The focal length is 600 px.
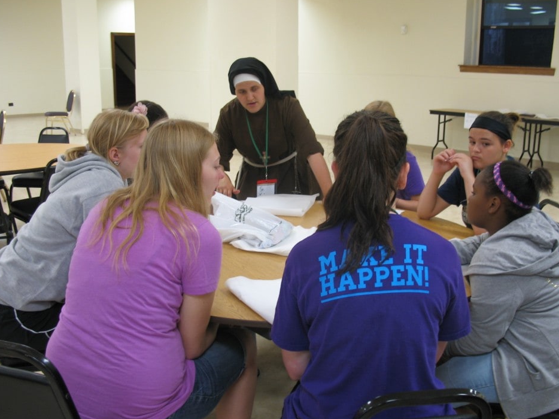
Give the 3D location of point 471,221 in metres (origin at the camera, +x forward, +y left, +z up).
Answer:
(1.89, -0.61, -0.04)

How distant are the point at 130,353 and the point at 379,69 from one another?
920cm

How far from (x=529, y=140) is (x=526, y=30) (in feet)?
5.49

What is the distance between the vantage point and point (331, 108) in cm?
1092

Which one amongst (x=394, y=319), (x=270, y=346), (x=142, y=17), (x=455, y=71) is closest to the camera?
(x=394, y=319)

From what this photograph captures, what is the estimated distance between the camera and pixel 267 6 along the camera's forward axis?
800 centimetres

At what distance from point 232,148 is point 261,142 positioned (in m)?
0.22

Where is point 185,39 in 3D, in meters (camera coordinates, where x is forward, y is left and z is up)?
(11.49, 1.81, 3.26)

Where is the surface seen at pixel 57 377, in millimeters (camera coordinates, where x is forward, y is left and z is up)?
(1314, 488, -369)

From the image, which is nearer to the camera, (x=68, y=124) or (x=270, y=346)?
(x=270, y=346)

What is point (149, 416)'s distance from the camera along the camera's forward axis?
1.55 meters

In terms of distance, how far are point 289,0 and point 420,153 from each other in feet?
10.6

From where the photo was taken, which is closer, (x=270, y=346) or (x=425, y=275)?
(x=425, y=275)

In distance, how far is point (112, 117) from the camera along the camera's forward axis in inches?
86.4

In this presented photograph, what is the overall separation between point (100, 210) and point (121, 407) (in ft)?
1.69

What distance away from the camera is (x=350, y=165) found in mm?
1328

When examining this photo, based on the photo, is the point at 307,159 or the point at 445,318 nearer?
the point at 445,318

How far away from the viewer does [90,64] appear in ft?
35.7

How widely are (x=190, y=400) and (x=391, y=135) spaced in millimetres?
906

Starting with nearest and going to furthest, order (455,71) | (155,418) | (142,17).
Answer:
(155,418) → (455,71) → (142,17)

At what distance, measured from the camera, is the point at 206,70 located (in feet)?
38.0

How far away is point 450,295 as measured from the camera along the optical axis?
1.32m

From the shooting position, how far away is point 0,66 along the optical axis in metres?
13.6
